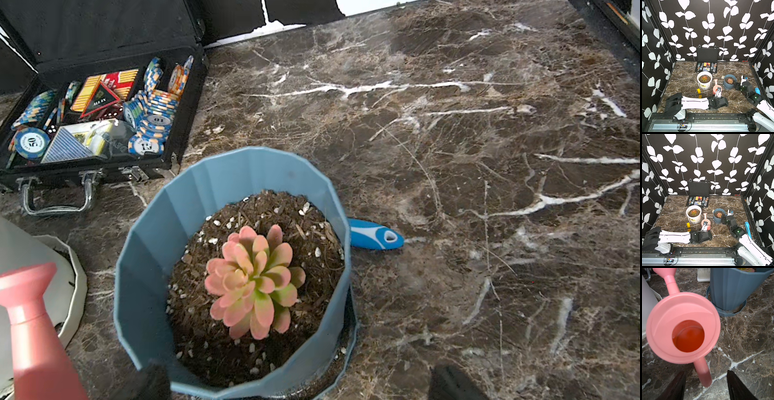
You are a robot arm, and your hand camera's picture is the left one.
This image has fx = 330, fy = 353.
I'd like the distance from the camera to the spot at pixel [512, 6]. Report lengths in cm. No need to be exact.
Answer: ~43 cm
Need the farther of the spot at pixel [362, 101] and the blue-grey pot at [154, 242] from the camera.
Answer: the spot at pixel [362, 101]
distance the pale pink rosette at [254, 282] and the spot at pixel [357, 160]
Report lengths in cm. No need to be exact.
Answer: ~20 cm
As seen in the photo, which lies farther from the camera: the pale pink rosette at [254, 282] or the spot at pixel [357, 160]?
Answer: the spot at pixel [357, 160]
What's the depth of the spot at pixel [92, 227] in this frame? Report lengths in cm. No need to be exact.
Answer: ~37 cm
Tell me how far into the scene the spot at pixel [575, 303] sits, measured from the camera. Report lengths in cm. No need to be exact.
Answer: ~26 cm
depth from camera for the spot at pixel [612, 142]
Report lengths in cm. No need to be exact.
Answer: ~32 cm
